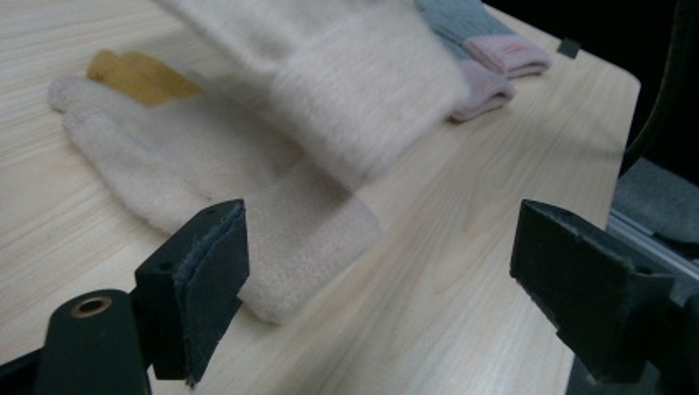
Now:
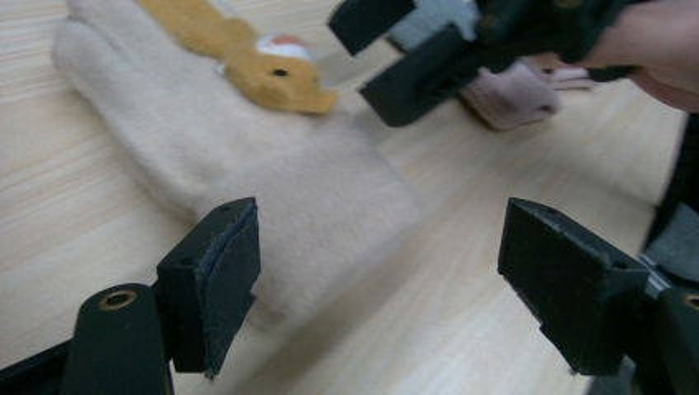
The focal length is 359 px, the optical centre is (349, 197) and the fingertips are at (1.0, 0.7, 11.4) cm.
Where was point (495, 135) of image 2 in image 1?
[460, 126]
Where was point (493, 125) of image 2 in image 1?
[457, 118]
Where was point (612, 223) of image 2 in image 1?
[581, 188]
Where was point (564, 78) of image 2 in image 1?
[514, 67]
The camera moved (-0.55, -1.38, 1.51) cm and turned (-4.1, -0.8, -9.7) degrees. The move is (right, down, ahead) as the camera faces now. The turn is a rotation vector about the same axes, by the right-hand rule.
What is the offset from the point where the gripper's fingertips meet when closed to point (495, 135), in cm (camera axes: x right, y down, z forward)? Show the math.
Same point in image 1: (460, 126)
Lens distortion: small
Without the rotation = (460, 126) rotated by (4.1, 0.8, 9.7) degrees = (480, 119)
Parallax in y = 119 − 135 = -16 px
Pixels from centre = 119 − 197 = -78 px
Depth = (focal length × move down − pixels from centre × move ahead) / parallax = (359 × (-1.38) − (-78) × 1.51) / (-16) = (-495.42 − (-117.78)) / (-16) = -377.64 / (-16) = 23.6 cm
Right of the camera = (x − centre x) × depth / focal length = (495 − 349) × 23.6 / 359 = 9.6 cm
Down from the camera = (y − centre y) × depth / focal length = (135 − 197) × 23.6 / 359 = -4.1 cm
Offset = (right, down, depth) − fingertips = (9.6, -4.1, 23.6) − (1.0, 0.7, 11.4) = (8.6, -4.8, 12.2) cm
Would the fingertips close on that exact spot? no
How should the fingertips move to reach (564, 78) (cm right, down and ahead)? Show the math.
Same point in image 1: (514, 67)
Lens distortion: small
Without the rotation = (514, 67) rotated by (4.1, 0.8, 9.7) degrees = (547, 68)
Parallax in x = 547 − 564 = -17 px
Pixels from centre = 547 − 349 = 198 px
Depth = (focal length × move right − pixels from centre × move ahead) / parallax = (359 × (-0.55) − 198 × 1.51) / (-17) = (-197.45 − 298.98) / (-17) = -496.43 / (-17) = 29.2 cm
Right of the camera ≈ 17.7 cm
Down from the camera ≈ -9.8 cm
Offset = (right, down, depth) − fingertips = (17.7, -9.8, 29.2) − (1.0, 0.7, 11.4) = (16.7, -10.5, 17.8) cm
Would the fingertips close on that exact spot? no
